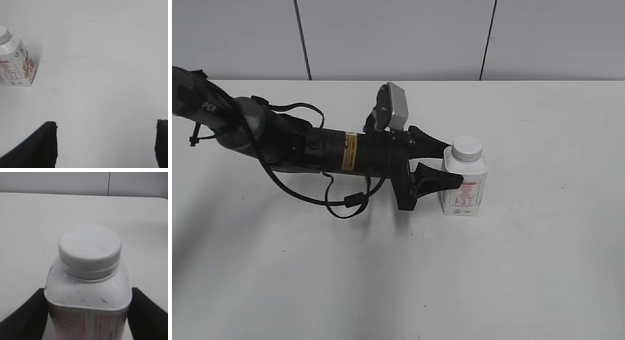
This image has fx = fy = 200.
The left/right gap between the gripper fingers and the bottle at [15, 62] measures 17.0 cm to the left.
